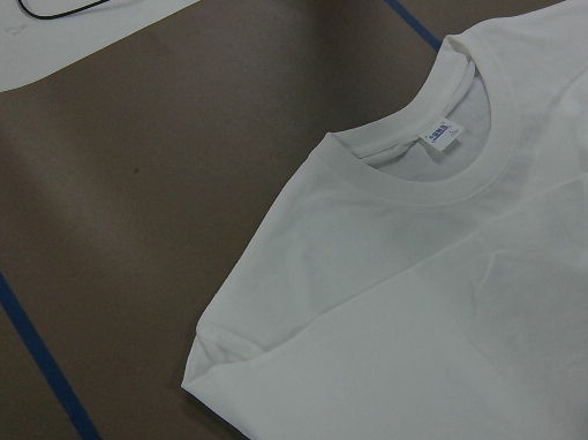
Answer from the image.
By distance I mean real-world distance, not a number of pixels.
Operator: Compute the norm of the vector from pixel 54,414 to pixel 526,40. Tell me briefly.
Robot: About 47.7 centimetres.
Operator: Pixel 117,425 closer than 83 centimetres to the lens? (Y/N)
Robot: Y.
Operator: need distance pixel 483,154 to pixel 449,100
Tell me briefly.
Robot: About 5.6 centimetres.
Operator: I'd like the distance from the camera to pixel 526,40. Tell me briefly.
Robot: Estimated at 47.6 centimetres.
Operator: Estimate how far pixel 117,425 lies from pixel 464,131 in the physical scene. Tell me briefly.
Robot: I'd say 33.6 centimetres.
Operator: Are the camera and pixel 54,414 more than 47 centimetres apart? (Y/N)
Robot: N.
